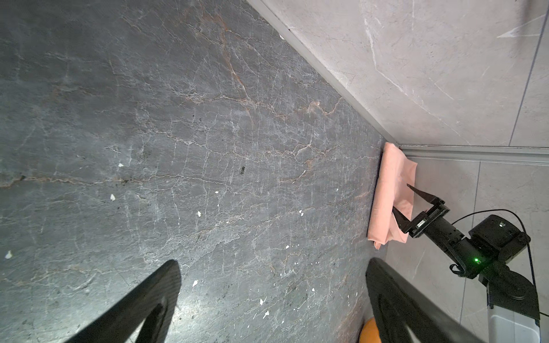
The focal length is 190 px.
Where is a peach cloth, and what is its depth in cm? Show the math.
Position in the image: (397, 169)
Edges: (386, 243), (402, 152)
Apparent span = sqrt((402 - 386)^2 + (243 - 152)^2) = 92 px
True span ≈ 24.0 cm
Depth = focal length * true span / apparent span = 190 * 24.0 / 92 = 49.6 cm
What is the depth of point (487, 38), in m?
0.24
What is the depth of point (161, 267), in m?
0.08
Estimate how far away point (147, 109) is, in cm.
16.3
